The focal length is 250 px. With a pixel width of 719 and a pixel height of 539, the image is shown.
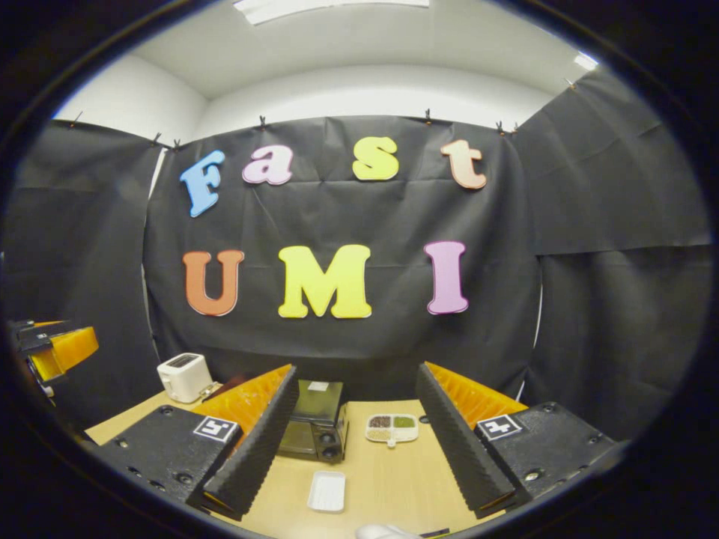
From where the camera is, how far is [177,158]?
84.6 centimetres

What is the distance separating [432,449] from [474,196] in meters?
1.001

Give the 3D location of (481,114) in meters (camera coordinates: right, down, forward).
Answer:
(0.659, -0.948, 0.899)

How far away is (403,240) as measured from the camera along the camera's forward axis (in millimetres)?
855

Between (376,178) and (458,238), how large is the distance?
0.404 meters

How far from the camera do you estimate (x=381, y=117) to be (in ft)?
2.920

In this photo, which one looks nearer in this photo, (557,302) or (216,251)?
(557,302)

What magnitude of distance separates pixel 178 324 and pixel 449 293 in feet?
3.790

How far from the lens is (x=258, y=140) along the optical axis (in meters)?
0.899

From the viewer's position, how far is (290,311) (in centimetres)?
85.7

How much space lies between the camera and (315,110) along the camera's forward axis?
94.8cm

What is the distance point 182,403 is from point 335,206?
41.09 inches

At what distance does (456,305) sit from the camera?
82.7 centimetres

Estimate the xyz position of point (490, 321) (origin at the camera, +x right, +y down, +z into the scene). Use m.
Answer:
(0.508, 0.226, 0.818)

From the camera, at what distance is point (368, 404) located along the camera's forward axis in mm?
719

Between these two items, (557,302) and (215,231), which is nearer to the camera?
(557,302)
